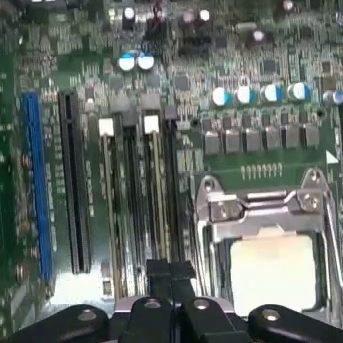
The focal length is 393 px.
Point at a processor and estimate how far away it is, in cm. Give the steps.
Position in the image: (272, 266)
Edge pixels: (230, 274), (315, 267)
Apparent span = √((315 - 230)² + (274 - 267)²) = 85 px
Physical span ≈ 4.4 cm
Distance = focal length · physical span / apparent span = 393 · 4.4 / 85 = 20.3 cm
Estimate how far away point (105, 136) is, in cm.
18.3
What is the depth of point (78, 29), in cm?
20.0
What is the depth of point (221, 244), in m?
0.200
